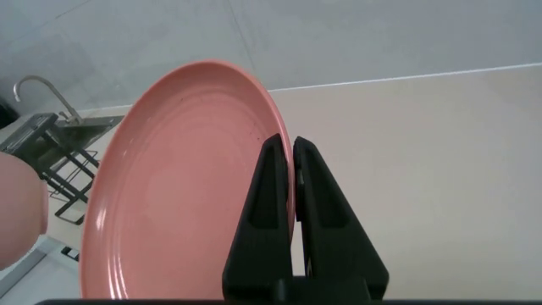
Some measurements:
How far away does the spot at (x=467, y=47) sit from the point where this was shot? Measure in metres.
Approximately 0.519 metres.
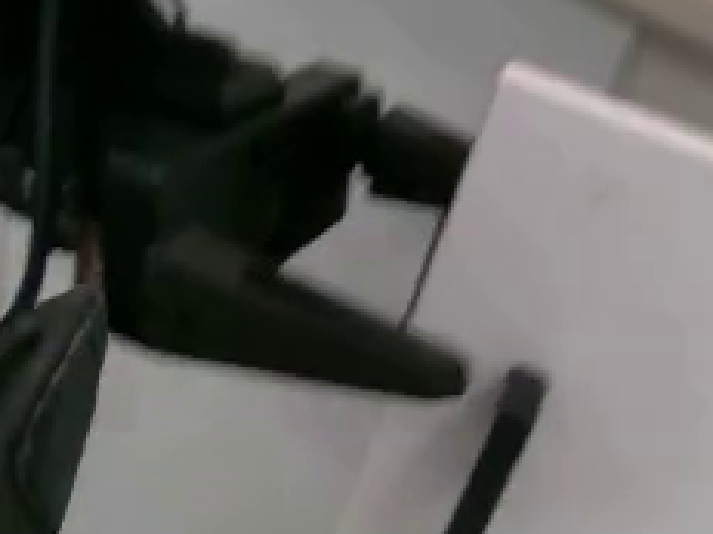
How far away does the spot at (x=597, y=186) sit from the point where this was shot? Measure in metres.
Approximately 0.248 metres.
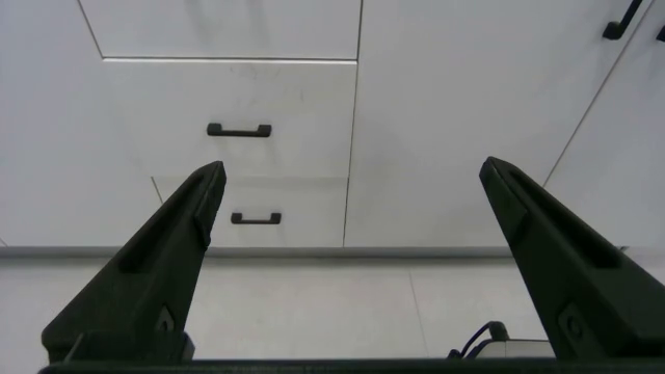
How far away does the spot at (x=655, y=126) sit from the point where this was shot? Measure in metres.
Approximately 0.591 metres.
